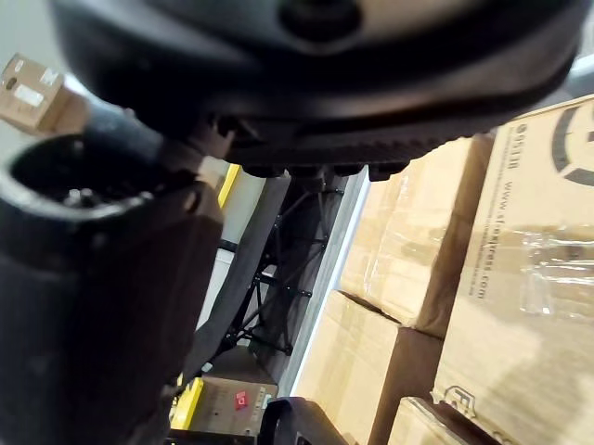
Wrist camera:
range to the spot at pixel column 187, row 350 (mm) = 70
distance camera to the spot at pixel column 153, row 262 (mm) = 54
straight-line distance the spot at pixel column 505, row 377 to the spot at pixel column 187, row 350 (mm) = 263
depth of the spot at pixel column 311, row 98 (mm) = 52
